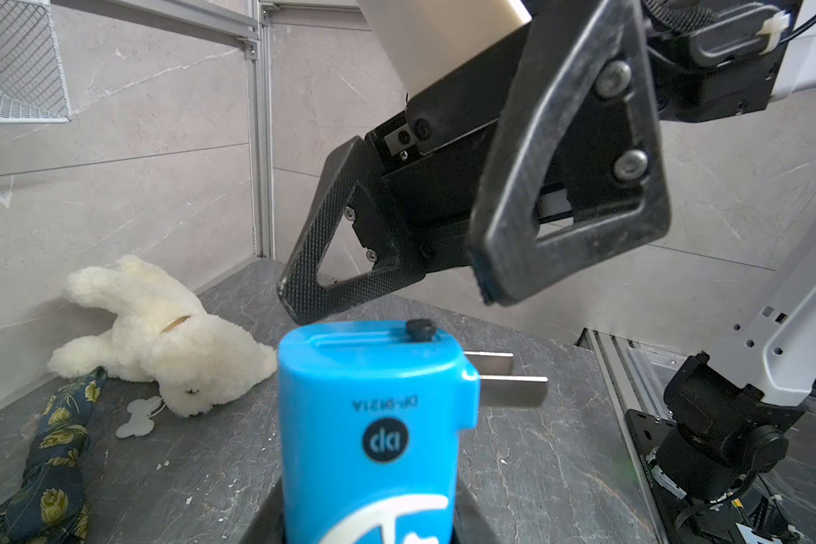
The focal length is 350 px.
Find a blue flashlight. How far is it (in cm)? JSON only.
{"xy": [367, 442], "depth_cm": 6.0}
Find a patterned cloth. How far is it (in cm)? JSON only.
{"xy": [40, 484], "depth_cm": 29.4}
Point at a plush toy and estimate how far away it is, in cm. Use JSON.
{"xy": [152, 334], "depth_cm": 40.0}
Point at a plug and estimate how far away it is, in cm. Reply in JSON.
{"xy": [508, 377], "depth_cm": 9.1}
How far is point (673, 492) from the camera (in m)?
0.396
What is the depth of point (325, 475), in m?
0.062
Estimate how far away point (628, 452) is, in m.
0.456
